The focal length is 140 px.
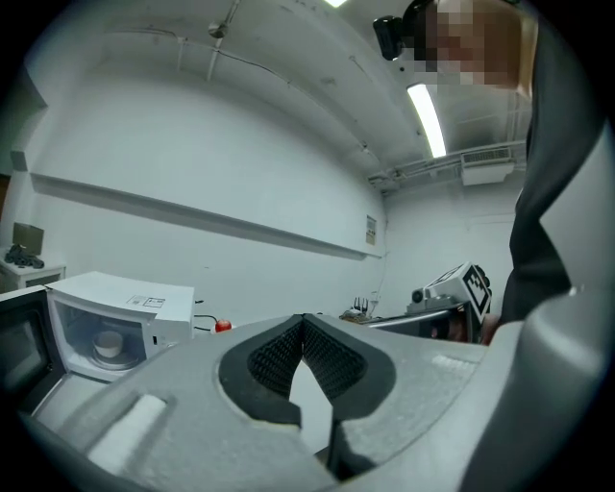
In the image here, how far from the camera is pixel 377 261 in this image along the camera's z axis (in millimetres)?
2966

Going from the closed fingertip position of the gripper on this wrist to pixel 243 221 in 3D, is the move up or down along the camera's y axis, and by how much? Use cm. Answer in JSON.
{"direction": "up", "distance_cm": 26.9}

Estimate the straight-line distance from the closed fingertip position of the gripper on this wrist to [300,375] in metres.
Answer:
0.696

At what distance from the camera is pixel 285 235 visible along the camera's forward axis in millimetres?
1777

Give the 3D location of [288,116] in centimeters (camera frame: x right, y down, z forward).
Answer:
(-23.2, -178.2, 164.4)

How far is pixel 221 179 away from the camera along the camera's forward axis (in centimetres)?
118.8

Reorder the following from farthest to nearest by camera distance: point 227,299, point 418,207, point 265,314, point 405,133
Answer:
1. point 418,207
2. point 405,133
3. point 265,314
4. point 227,299

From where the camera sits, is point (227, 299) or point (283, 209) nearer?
point (227, 299)

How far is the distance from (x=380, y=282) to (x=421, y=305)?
3.335m

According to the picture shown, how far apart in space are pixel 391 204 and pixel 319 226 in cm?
238.6

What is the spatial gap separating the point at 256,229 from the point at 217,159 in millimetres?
811

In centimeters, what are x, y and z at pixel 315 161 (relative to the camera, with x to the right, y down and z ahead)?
(14.7, -117.5, 191.6)

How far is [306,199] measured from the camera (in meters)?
1.791

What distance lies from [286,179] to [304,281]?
1318mm

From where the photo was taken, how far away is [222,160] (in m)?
1.183

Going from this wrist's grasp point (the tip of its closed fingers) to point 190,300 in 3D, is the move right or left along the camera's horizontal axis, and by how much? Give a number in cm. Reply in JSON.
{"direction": "left", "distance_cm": 36.4}

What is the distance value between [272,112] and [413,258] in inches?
139.56

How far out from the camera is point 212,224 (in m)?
1.278

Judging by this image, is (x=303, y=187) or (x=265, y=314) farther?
(x=303, y=187)

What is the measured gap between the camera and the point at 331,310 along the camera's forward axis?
2.238m

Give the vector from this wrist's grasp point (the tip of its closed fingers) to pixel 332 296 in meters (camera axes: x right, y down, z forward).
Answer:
(0.440, 0.805, 2.151)

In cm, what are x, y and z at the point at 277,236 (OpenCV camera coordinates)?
(-33.5, -8.3, 170.2)

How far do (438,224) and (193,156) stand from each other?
155.62 inches

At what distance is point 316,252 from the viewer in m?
2.071

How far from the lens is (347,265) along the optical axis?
2488mm

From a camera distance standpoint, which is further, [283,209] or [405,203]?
[405,203]

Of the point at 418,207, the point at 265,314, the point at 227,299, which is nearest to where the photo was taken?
the point at 227,299
